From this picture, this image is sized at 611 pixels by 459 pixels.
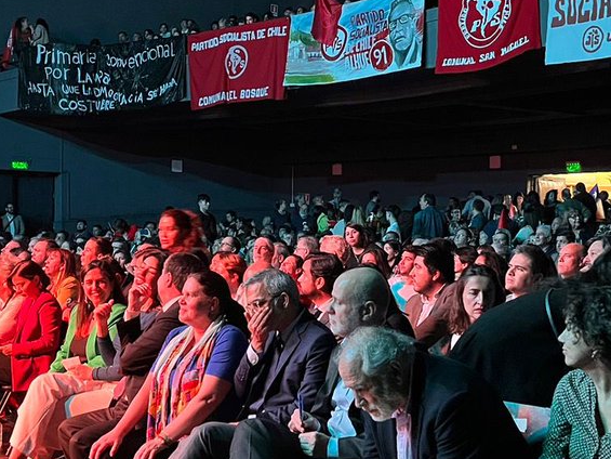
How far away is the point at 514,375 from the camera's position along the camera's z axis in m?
3.59

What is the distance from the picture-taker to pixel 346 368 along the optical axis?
306 centimetres

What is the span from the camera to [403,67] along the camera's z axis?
12777 mm

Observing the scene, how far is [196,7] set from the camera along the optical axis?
23175 millimetres

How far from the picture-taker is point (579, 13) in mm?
10504

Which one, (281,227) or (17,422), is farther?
(281,227)

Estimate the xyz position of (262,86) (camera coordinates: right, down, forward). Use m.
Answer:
(-0.64, -2.14, 15.01)

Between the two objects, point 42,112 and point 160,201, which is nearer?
point 42,112

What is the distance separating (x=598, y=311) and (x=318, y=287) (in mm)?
2444

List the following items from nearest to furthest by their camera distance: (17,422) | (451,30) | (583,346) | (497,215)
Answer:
1. (583,346)
2. (17,422)
3. (451,30)
4. (497,215)

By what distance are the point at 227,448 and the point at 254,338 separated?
522 millimetres

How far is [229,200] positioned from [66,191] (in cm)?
405

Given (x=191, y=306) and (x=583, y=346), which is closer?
(x=583, y=346)

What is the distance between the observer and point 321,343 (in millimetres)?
4007

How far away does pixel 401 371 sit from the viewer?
10.0ft

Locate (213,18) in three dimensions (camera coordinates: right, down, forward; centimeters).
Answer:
(-215, -492, 2357)

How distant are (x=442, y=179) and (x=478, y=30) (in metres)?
9.49

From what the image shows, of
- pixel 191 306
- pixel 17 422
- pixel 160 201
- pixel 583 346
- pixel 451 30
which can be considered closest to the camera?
pixel 583 346

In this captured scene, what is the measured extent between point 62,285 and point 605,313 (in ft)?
14.8

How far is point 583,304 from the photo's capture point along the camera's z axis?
295 centimetres

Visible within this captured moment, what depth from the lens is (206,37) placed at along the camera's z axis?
16110 mm

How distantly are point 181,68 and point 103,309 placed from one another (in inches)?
452

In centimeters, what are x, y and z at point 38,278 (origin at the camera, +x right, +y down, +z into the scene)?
(-169, 31, 636)
